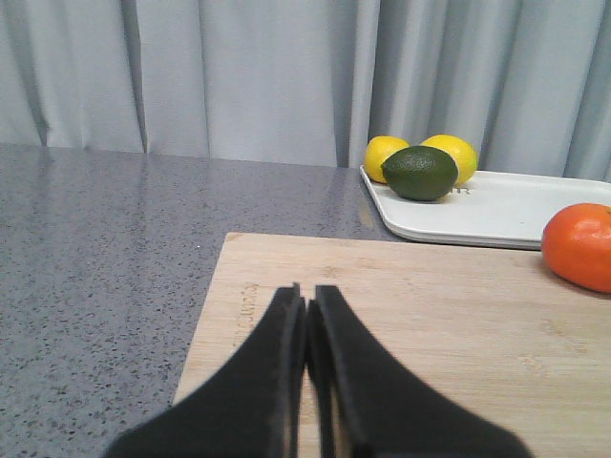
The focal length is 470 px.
What's the distance from my viewpoint to the orange at <579, 246>? Tell me briefly.
I'd say 328 mm.
What's the distance to point <21, 241> from the camera position? Tell me briefly.
Around 379 mm.
What depth would a depth sensor at the camera report for point <160, 231>? Tell me briefly.
Looks like 421 mm.
